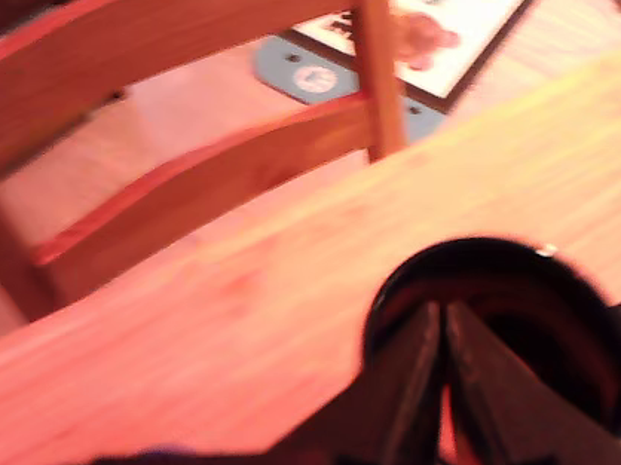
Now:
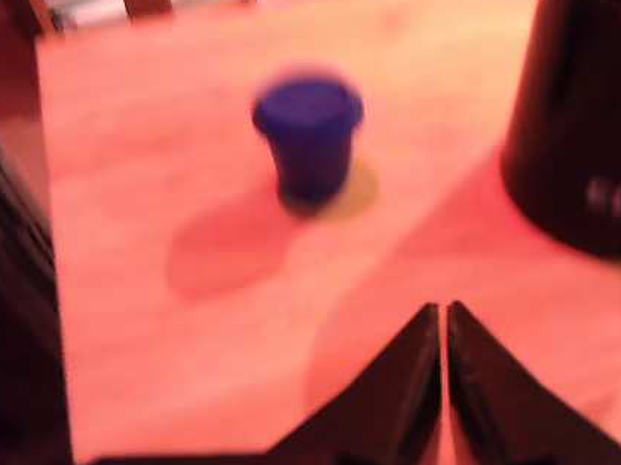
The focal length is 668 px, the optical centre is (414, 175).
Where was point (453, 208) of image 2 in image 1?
out of view
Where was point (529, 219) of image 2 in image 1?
out of view
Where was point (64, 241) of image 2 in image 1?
out of view
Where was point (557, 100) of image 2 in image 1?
out of view
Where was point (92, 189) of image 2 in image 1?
out of view
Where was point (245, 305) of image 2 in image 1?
out of view
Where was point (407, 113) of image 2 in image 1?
[264, 417]
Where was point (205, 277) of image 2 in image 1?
out of view
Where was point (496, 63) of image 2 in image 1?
[349, 326]
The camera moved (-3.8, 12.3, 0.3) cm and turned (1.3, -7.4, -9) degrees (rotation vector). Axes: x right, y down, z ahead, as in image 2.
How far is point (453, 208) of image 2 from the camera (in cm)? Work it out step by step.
Same point in image 1: out of view, so can't triangulate
Depth ~ 24.6 cm
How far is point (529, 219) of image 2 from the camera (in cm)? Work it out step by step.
Same point in image 1: out of view, so can't triangulate
Depth ~ 24.3 cm
